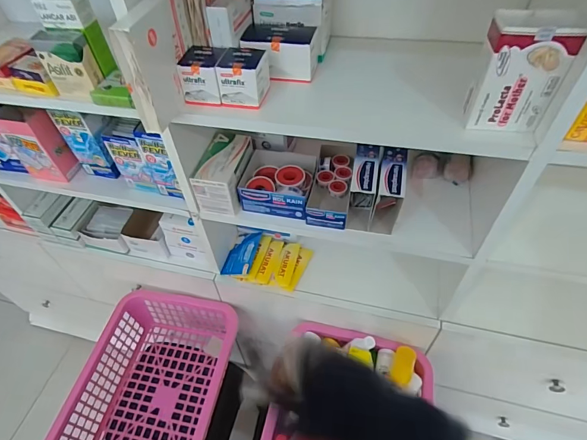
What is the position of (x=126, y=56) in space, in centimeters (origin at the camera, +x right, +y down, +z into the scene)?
(-18.8, -18.4, 41.2)

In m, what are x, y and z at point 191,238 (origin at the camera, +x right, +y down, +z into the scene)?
(-0.226, 0.040, 0.820)

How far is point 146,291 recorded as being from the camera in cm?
94.7

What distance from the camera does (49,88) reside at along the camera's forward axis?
0.546 metres

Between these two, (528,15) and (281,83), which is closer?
(528,15)

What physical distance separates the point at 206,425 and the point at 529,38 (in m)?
0.913

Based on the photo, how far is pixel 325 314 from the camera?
0.883 metres

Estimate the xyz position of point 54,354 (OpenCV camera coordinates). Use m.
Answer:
(-0.933, 0.525, 1.415)

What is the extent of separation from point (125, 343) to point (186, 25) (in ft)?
2.540

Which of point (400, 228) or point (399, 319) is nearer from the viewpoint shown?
point (400, 228)

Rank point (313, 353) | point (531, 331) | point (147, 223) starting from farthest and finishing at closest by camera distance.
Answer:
point (147, 223), point (531, 331), point (313, 353)

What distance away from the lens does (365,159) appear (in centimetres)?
62.4

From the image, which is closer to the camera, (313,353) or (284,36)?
(313,353)

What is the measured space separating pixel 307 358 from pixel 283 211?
0.323 meters

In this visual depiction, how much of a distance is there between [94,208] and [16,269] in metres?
0.707

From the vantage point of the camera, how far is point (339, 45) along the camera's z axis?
0.625 meters

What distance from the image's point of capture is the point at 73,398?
772mm

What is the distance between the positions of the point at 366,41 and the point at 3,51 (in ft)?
1.931

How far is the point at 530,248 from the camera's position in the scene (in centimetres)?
68.6

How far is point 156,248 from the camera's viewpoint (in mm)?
876

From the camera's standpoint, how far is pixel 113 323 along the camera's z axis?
885 millimetres

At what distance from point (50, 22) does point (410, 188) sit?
2.068 feet

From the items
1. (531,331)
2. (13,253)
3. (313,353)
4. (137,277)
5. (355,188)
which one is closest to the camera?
(313,353)
